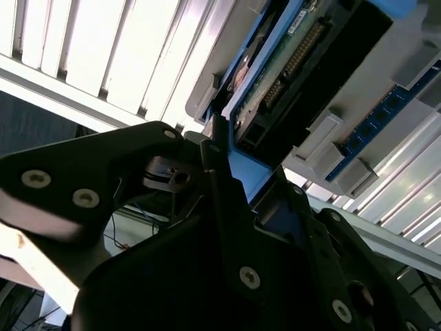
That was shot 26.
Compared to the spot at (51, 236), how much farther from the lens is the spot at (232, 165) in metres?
0.058m
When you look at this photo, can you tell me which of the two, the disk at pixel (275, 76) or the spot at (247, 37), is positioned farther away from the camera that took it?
the spot at (247, 37)
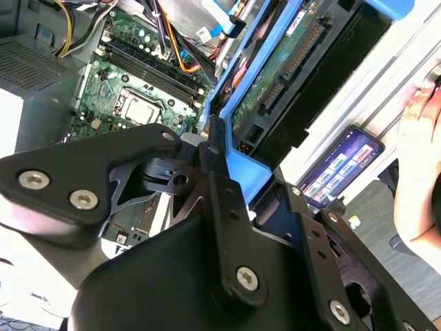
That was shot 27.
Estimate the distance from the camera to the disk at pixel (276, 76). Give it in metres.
0.120m
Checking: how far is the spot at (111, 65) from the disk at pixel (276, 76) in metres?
0.342m
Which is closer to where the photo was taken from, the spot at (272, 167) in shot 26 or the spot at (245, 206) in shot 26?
the spot at (245, 206) in shot 26
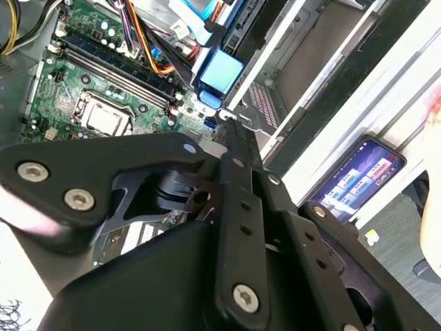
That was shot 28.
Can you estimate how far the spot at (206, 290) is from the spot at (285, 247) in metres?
0.034m
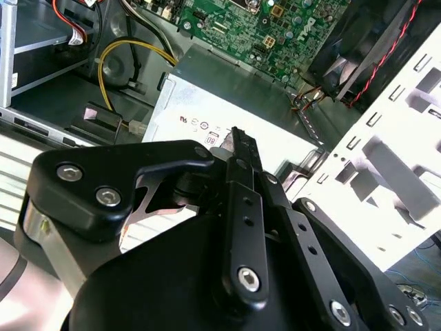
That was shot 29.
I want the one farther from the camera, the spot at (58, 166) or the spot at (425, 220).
the spot at (425, 220)
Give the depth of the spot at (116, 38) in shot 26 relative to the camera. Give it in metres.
0.231m
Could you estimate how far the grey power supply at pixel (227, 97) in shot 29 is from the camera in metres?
0.218m
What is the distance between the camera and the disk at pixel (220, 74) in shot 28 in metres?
0.238m
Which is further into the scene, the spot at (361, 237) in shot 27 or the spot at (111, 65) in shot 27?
the spot at (361, 237) in shot 27
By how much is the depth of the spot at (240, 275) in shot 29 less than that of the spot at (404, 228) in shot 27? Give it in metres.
0.514m
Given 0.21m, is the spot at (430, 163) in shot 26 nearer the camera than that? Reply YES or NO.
NO
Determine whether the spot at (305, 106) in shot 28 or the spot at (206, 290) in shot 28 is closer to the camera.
the spot at (206, 290) in shot 28
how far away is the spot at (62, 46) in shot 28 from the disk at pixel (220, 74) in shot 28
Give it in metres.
0.221m
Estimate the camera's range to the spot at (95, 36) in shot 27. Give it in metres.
0.377m
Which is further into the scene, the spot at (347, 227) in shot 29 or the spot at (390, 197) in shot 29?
the spot at (347, 227) in shot 29
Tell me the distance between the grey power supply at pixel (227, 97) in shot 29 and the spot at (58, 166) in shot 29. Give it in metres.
0.162m
